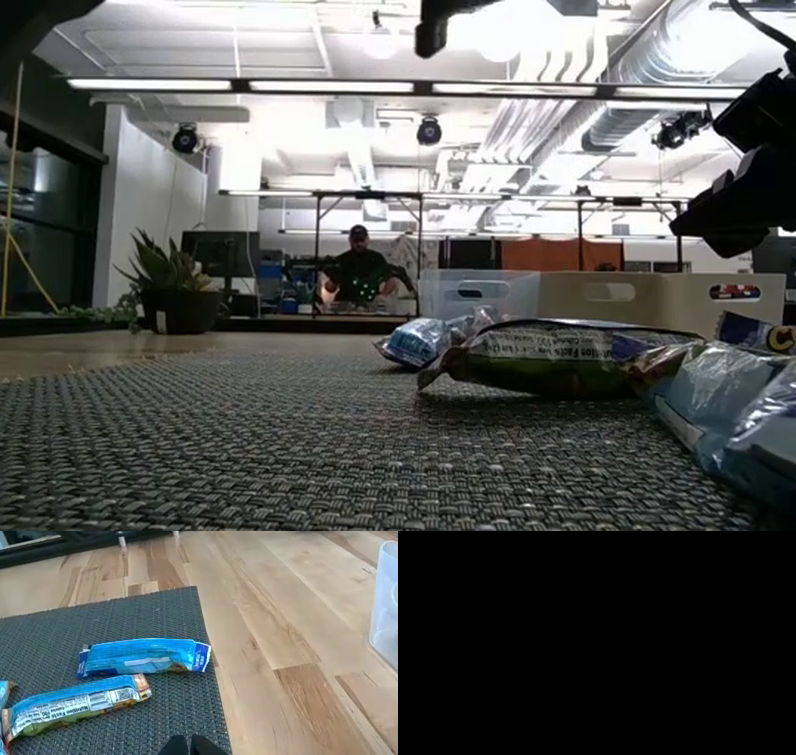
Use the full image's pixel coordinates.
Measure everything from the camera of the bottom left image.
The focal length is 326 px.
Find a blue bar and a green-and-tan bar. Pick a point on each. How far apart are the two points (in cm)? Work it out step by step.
Blue bar: at (143, 657), depth ~ 29.8 cm
Green-and-tan bar: at (76, 706), depth ~ 26.9 cm
Difference across the image ~ 7.0 cm
Depth difference = 29.8 - 26.9 = 2.9 cm
Total distance = sqrt(difference across the image**2 + depth difference**2) = sqrt(7.0**2 + 2.9**2) = 7.6 cm
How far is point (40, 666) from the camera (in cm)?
36.1
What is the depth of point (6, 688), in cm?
30.8
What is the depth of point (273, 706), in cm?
25.5
